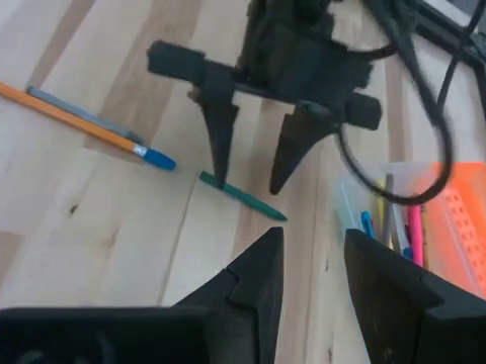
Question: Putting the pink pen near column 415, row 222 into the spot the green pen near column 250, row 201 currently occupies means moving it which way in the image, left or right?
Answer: left

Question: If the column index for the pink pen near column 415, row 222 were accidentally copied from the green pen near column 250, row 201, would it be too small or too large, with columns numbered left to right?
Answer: too small

